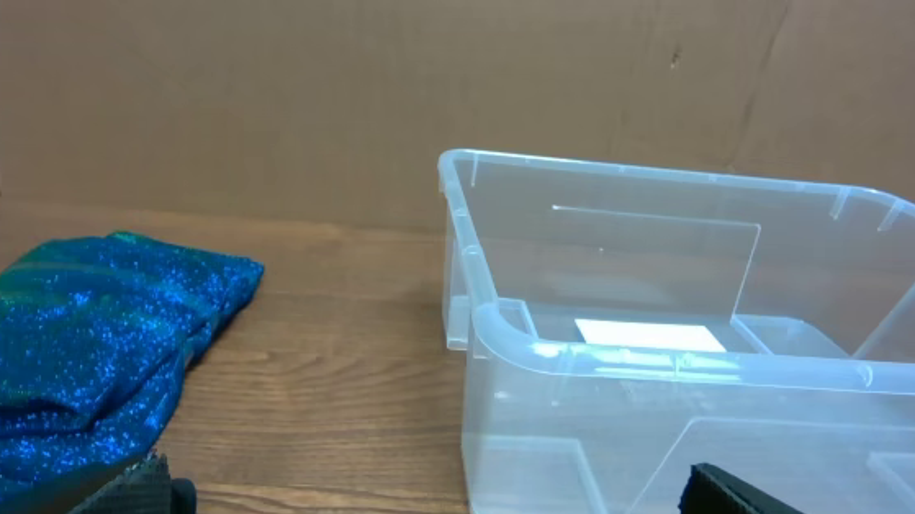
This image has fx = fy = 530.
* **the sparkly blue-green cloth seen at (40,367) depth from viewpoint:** 29 centimeters.
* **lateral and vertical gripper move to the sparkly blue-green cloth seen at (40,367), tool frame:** Left: 21 centimeters, down: 9 centimeters.
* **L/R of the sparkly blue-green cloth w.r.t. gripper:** Left.
